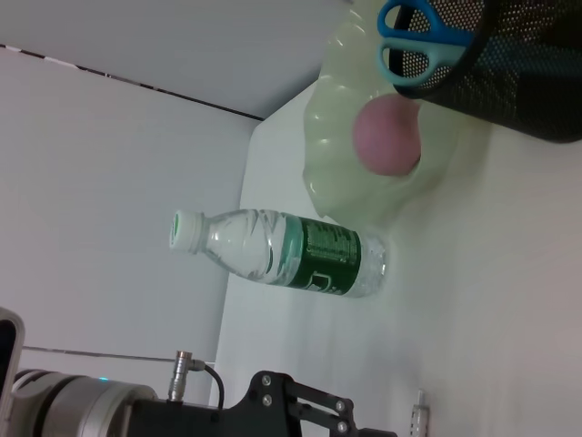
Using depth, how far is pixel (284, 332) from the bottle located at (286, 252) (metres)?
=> 0.229 m
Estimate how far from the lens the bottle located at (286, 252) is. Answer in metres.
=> 0.428 m
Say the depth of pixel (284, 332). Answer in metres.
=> 0.631 m
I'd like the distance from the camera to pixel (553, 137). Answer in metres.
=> 0.322 m
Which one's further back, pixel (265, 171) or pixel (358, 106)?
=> pixel (265, 171)
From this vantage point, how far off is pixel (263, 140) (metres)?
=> 0.841 m
